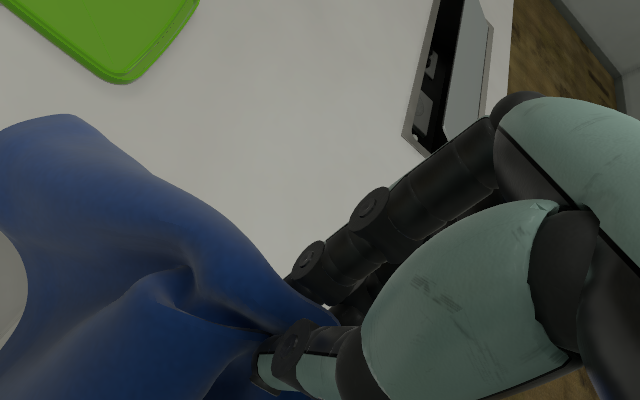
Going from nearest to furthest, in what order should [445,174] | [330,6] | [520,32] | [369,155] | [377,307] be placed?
[377,307] < [445,174] < [369,155] < [330,6] < [520,32]

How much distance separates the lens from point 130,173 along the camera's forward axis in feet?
0.576

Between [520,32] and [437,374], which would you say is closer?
[437,374]

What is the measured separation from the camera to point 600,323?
65mm

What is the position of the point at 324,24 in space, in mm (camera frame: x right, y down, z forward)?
(5, -203, 688)

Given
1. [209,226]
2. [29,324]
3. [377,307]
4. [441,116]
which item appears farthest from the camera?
[441,116]

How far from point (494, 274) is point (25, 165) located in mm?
166

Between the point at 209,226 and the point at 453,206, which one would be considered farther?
the point at 209,226

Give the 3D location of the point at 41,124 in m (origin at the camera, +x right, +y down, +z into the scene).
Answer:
(-0.100, -0.027, 0.213)

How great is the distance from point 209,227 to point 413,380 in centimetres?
7.6

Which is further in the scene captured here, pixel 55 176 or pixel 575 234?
pixel 55 176

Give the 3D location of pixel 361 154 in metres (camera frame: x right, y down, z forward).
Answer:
(0.045, -0.049, 0.642)

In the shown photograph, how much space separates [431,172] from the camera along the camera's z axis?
126 mm

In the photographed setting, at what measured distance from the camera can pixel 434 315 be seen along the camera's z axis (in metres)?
0.082

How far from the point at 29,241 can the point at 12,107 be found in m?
0.237

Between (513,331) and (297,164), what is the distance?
0.499m

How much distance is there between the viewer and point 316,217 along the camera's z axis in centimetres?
56.0

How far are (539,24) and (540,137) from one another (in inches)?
149.88

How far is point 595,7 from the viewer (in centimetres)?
381.0

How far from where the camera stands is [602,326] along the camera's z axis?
2.55 inches

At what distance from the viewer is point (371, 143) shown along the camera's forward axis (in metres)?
0.662

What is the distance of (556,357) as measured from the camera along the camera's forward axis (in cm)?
7.6

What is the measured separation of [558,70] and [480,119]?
3.665 metres
